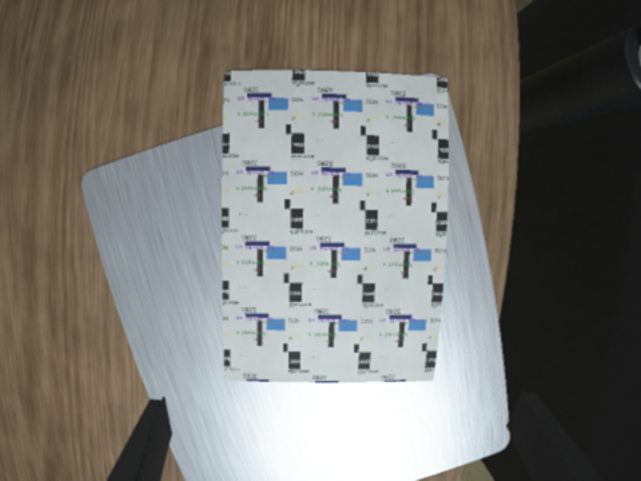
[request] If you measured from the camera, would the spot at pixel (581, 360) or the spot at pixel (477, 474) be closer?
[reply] the spot at pixel (581, 360)
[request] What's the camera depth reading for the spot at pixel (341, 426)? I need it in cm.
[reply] 41 cm
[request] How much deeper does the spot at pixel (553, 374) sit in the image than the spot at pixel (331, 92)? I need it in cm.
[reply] 40 cm
